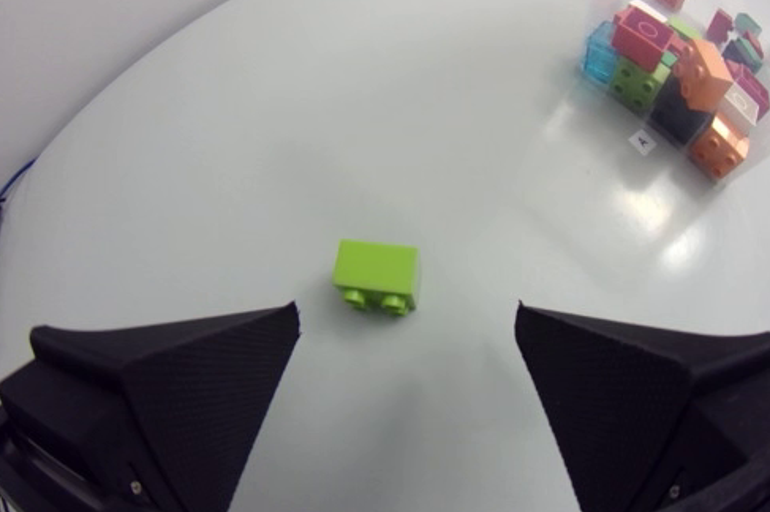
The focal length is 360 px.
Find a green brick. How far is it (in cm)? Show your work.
Location: (377, 278)
Endpoints: (334, 273), (418, 282)
Size in pixels = √((418 - 334)² + (282 - 273)²) = 84 px
Physical size ≈ 3.3 cm
Depth = focal length × physical size / size in pixels = 360 × 3.3 / 84 = 14.1 cm
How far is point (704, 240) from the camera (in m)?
0.157
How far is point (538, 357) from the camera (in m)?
0.099
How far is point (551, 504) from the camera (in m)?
0.115
